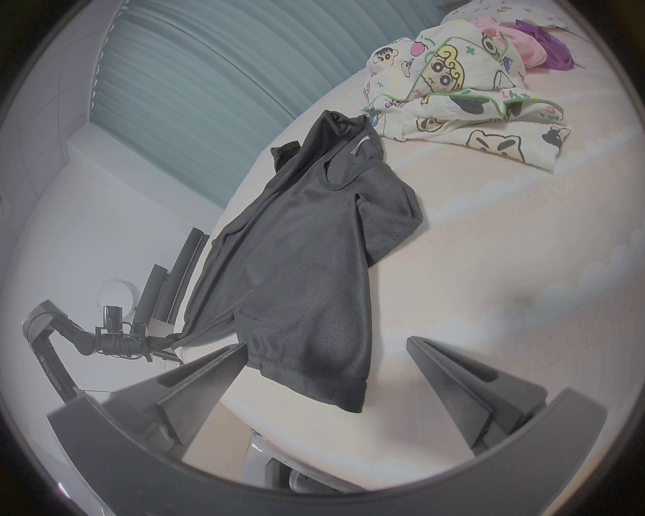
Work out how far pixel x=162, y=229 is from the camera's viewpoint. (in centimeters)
Roughly 164 cm.
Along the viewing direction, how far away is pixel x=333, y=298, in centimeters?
Roughly 12 cm.
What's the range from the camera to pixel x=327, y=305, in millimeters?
Roughly 119 mm.
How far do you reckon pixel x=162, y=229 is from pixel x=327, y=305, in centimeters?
Roughly 250 cm.
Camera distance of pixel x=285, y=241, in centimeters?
Roughly 22 cm.
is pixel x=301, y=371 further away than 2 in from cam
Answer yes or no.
Yes.
